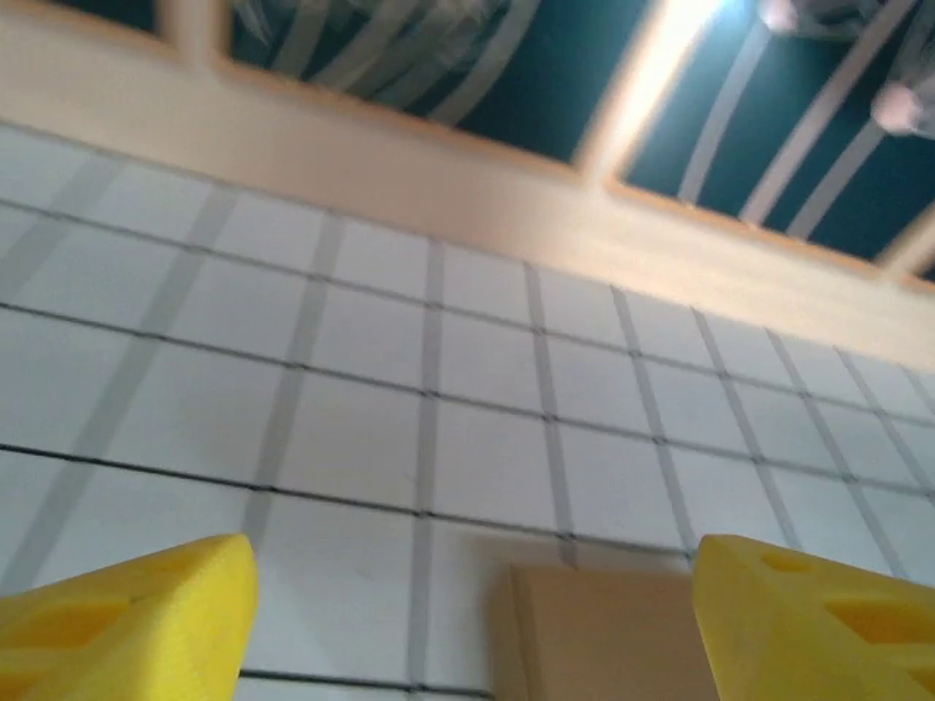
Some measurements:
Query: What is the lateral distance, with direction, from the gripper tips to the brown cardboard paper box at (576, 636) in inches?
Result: right: 2.2
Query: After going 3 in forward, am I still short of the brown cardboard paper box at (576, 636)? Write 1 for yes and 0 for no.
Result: 1
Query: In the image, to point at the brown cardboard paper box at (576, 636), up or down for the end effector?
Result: down
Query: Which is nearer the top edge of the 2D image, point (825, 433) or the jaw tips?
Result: point (825, 433)
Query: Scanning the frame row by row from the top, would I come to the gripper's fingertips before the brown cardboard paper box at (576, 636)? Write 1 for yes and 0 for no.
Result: 1
